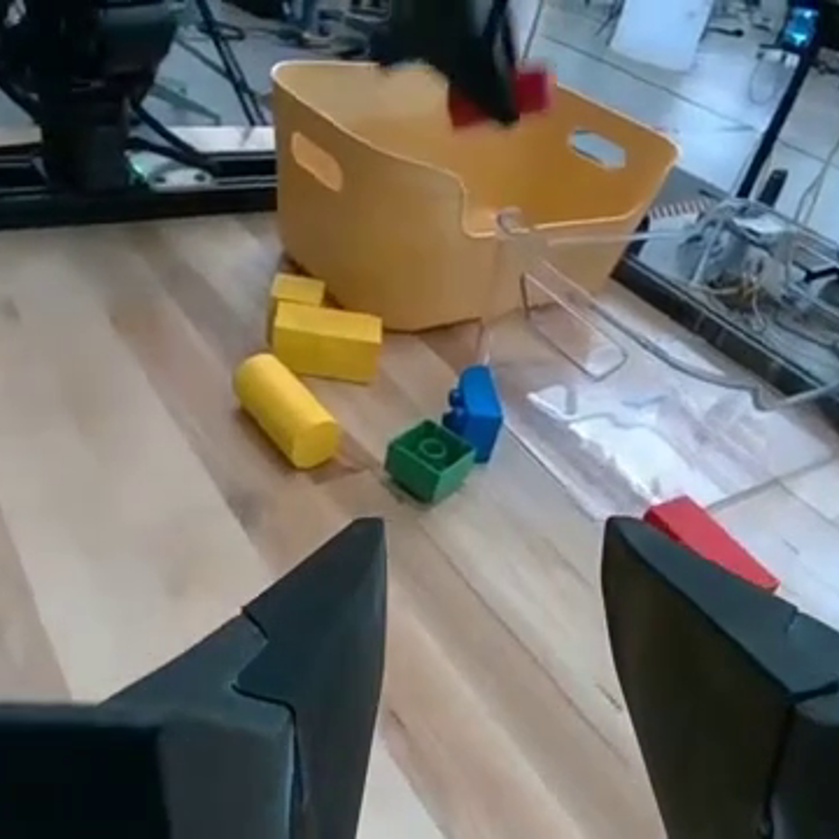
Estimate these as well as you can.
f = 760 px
### Which way would a fan aimed from the tall blue block at (471, 418) at the yellow cylinder at (276, 397) push the air, left or right as seen by the camera? Answer in JSON.
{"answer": "left"}

### If the yellow cylinder at (276, 397) gets towed away from the middle of the image, which side goes first, right or left? Answer in JSON.
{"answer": "left"}

